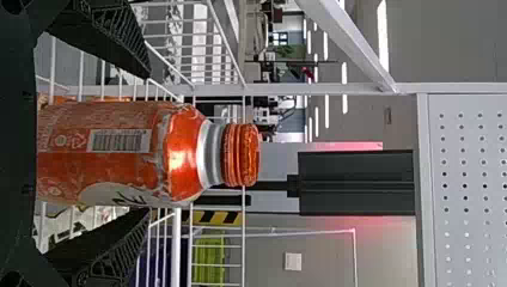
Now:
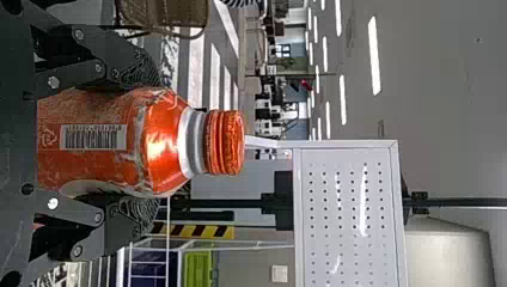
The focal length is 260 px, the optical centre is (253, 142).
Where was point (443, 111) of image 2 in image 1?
hidden
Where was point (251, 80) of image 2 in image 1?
[251, 66]
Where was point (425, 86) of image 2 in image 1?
[440, 71]
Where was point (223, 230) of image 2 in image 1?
[233, 216]
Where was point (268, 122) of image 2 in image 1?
[266, 110]
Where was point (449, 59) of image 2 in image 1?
[470, 41]
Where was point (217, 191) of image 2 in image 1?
hidden
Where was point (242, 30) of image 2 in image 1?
[242, 14]
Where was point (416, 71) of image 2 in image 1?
[431, 55]
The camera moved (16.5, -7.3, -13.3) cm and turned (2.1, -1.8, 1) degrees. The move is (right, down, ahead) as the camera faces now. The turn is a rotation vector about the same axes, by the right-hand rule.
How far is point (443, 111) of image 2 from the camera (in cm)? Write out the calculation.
In image 1: hidden, so can't triangulate
Estimated depth ≈ 246.5 cm
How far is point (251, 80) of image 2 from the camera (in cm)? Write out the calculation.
In image 1: (251, 66)
Lens distortion: small
Without the rotation = (251, 66) rotated by (-2.1, 1.8, -1) degrees = (258, 76)
Shift in x = 258 − 251 = 7 px, too small to triangulate
Estimated depth ≈ 778.5 cm
